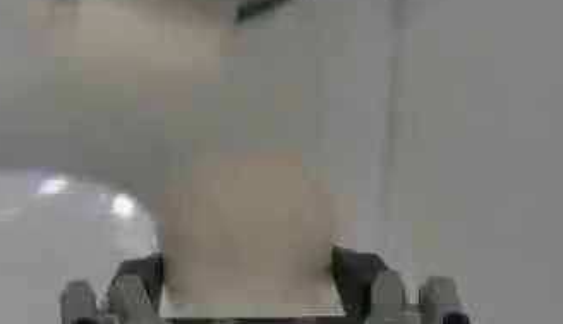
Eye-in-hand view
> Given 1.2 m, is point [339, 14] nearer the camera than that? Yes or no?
yes
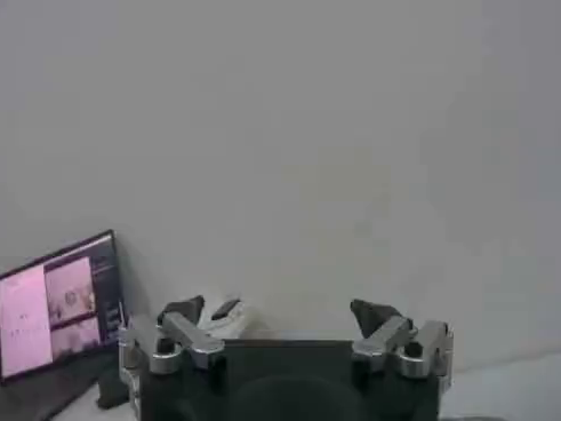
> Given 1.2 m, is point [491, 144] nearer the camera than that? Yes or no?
yes
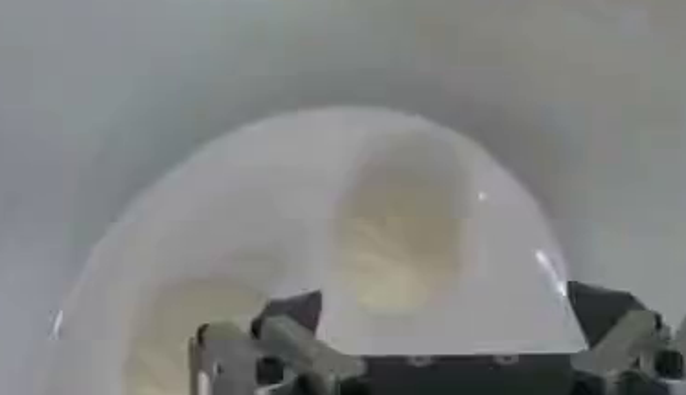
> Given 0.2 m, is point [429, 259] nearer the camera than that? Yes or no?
no
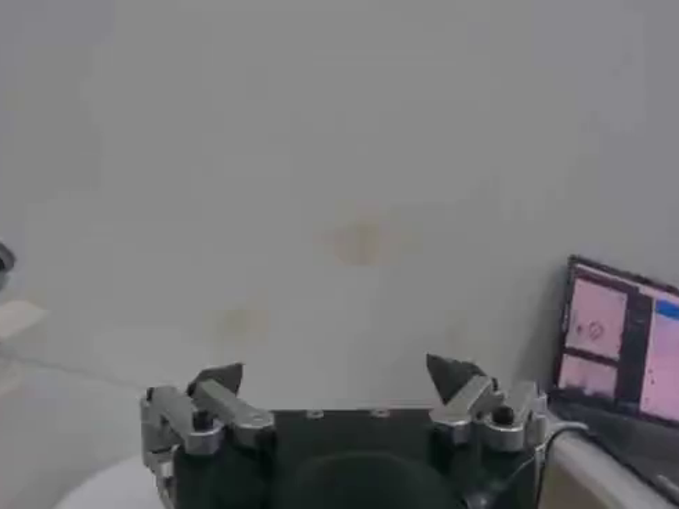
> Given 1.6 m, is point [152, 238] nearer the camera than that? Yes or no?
yes
